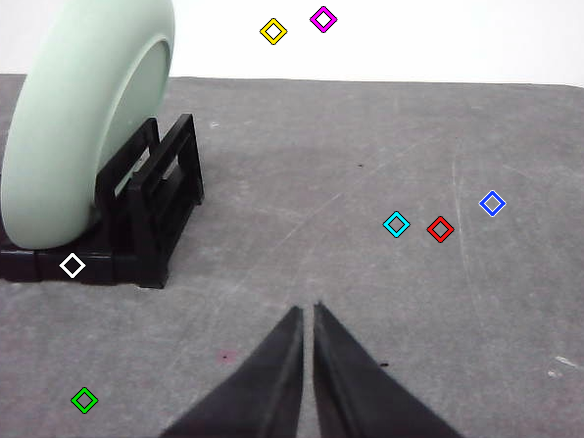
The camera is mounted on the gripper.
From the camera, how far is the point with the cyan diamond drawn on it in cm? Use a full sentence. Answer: In this image, the depth of the point with the cyan diamond drawn on it is roughly 35.9 centimetres.
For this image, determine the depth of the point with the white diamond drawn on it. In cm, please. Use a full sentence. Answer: The camera is separated from the point with the white diamond drawn on it by 29.9 centimetres.
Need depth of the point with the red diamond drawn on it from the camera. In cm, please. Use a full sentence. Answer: The camera's distance to the point with the red diamond drawn on it comes out to 35.3 centimetres.
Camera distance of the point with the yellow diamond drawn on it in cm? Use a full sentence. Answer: Looking through the camera, the point with the yellow diamond drawn on it is about 65.0 centimetres away.
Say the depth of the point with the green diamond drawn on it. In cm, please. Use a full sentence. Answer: Relative to the camera, the point with the green diamond drawn on it sits at a depth of 23.2 centimetres.
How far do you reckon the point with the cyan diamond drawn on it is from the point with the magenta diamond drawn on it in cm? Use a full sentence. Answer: Measured in 3D, the distance from the point with the cyan diamond drawn on it to the point with the magenta diamond drawn on it is 40.4 centimetres.
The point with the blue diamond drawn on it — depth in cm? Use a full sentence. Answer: The estimated depth of the point with the blue diamond drawn on it from the camera is 38.5 centimetres.
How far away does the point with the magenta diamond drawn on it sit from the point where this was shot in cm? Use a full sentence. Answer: The range from the camera to the point with the magenta diamond drawn on it is 63.5 centimetres.
